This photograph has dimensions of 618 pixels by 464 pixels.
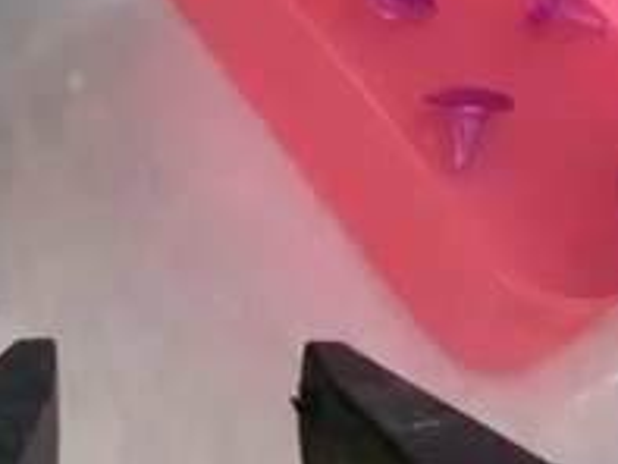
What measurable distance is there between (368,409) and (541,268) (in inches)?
7.88

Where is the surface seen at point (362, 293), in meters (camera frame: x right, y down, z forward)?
(0.013, 0.016, 0.276)

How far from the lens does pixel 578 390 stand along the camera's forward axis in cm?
27.1

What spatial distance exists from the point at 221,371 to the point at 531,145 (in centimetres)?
11.0

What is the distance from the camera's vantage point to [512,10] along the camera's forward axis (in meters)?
0.322

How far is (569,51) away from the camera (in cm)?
31.7

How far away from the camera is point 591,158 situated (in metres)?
0.301

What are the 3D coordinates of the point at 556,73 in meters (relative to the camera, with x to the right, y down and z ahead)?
(0.069, -0.046, 0.313)

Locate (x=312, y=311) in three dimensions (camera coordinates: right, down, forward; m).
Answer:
(0.000, 0.021, 0.272)

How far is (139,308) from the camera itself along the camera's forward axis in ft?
0.875

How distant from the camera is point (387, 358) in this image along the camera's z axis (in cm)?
26.9

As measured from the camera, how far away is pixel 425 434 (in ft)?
0.282

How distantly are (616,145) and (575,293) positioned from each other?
49 millimetres

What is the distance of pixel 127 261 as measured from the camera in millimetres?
272

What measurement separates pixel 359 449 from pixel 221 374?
17.3cm

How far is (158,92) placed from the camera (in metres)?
0.299
